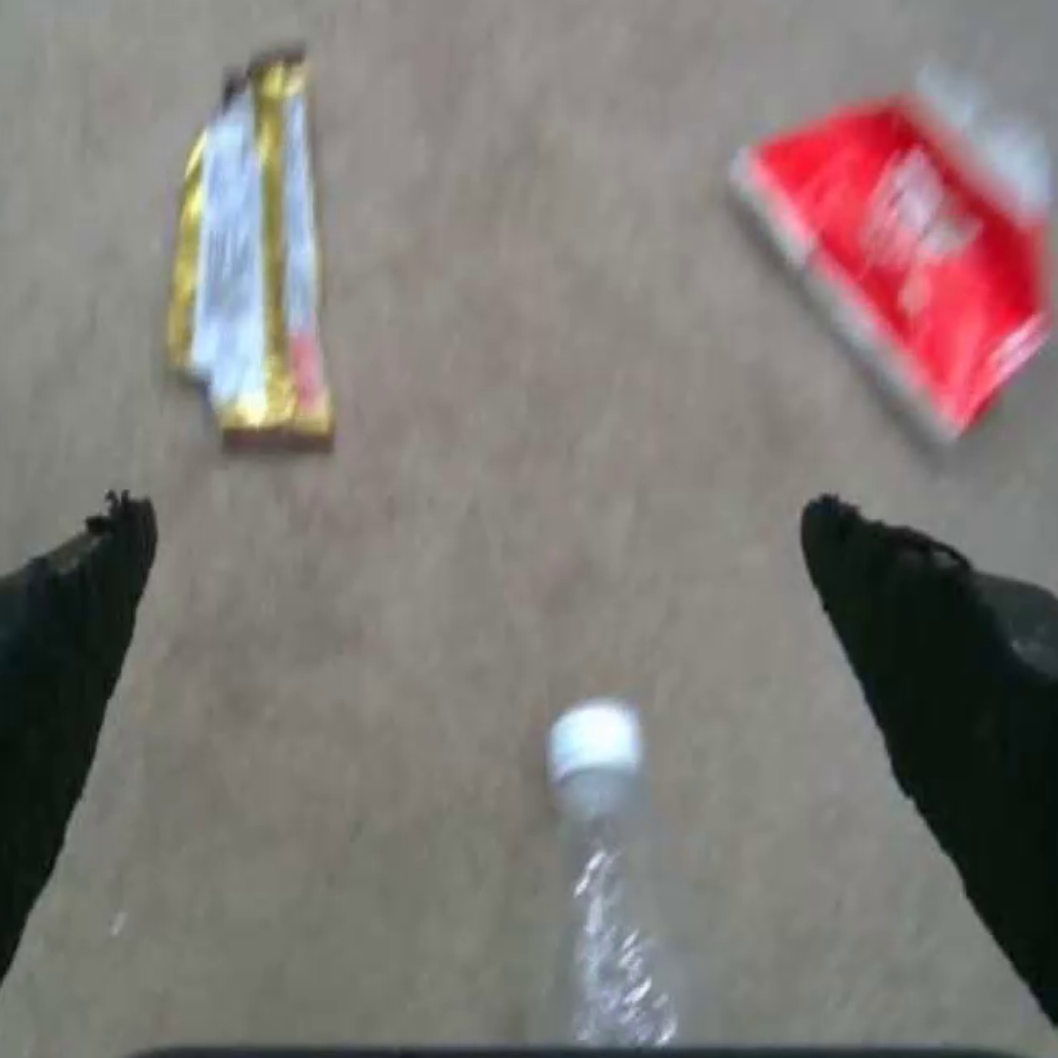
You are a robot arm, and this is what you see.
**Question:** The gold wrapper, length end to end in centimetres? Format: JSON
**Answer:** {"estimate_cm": 18.1}

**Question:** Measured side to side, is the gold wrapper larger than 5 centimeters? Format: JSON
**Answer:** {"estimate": true}

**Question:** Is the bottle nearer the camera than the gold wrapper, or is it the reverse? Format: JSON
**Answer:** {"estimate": "bottle"}

